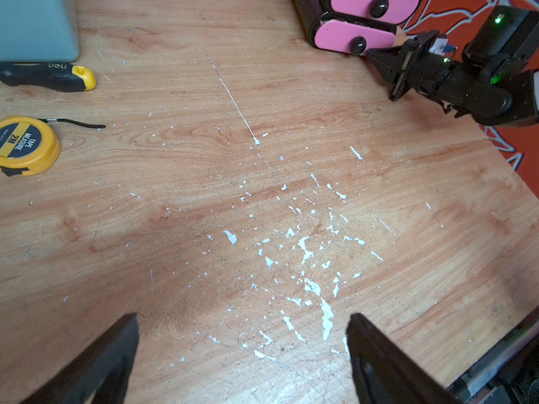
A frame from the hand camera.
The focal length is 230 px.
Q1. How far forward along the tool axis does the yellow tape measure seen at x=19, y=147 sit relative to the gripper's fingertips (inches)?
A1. 6.4

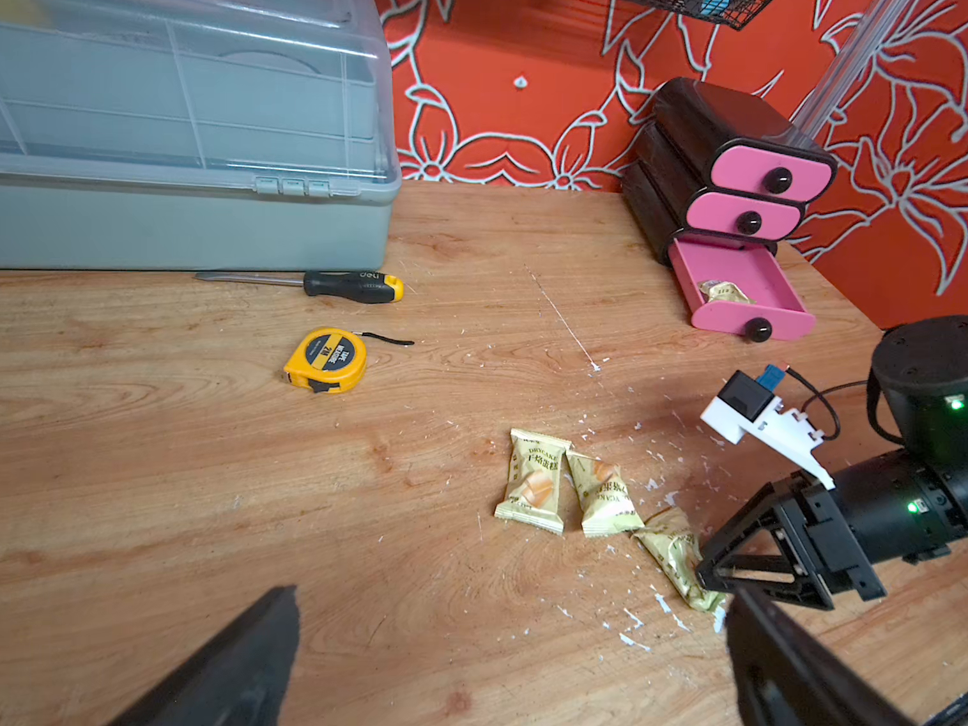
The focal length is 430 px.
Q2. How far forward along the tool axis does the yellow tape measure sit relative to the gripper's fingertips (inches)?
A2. 10.6

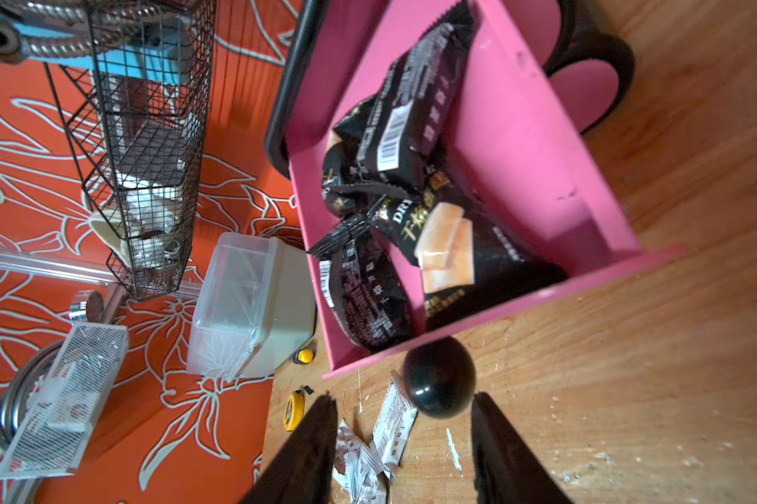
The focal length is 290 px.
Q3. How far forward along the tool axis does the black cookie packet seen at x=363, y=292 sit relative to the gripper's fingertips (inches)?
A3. 2.6

